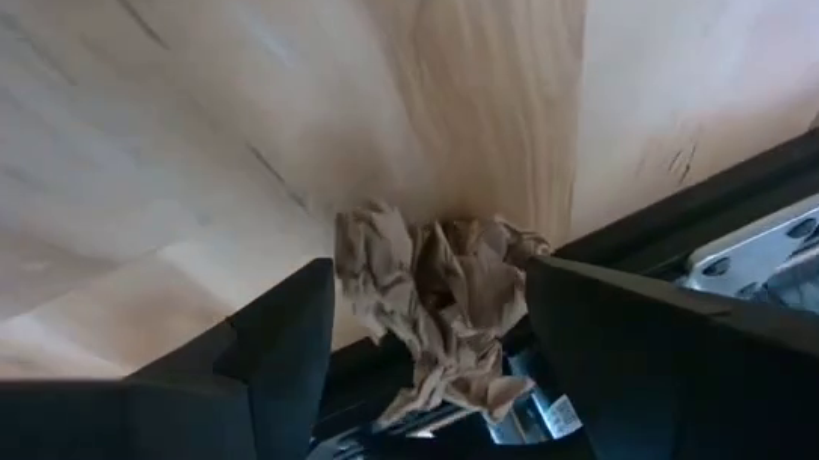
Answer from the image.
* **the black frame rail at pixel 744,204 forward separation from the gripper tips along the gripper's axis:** 5.4 cm
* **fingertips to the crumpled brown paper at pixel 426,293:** 0.1 cm left / 0.6 cm down / 0.2 cm forward
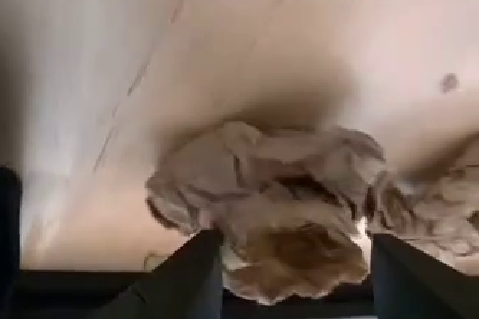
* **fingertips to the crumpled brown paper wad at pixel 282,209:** 0.5 cm left / 1.0 cm up / 0.4 cm forward
